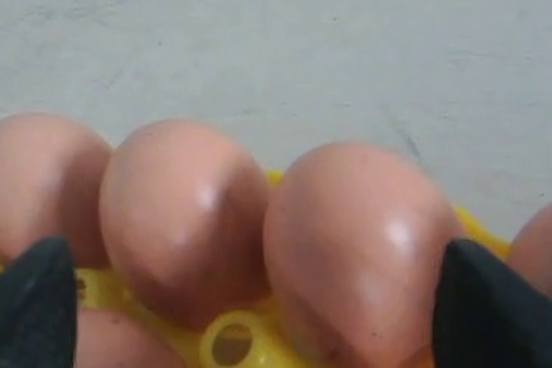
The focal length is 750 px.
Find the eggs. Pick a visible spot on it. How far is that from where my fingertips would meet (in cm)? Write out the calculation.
Where the fingertips would meet: at (258, 290), depth ≈ 12.0 cm
Eggs: at (357, 260), depth ≈ 14.4 cm
Ahead = object depth - fingertip depth = 14.4 - 12.0 = 2.4 cm
Right of the fingertips ≈ 1.9 cm
Down from the fingertips ≈ 0.0 cm
Straight-line distance = sqrt(ahead^2 + right^2 + down^2) = sqrt(2.4^2 + 1.9^2 + 0.0^2) = 3.1 cm
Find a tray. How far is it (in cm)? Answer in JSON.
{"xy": [234, 342], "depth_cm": 16.4}
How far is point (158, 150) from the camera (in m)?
0.176
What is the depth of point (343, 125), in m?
0.255
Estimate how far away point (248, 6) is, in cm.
31.9
